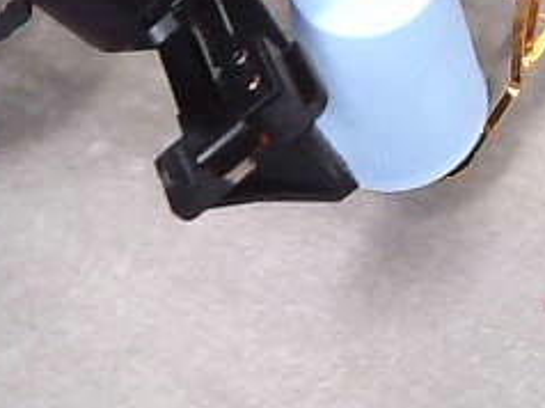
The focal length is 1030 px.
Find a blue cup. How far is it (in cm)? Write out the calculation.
Location: (383, 30)
Edge pixels: (316, 68), (462, 20)
Size in the image = sqrt((462 - 316)^2 + (68 - 20)^2) = 154 px
Physical size: about 5.1 cm
Depth = focal length * physical size / size in the image = 1030 * 5.1 / 154 = 34.1 cm
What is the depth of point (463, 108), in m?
0.365
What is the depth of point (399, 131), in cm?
35.3
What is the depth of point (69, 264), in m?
0.468
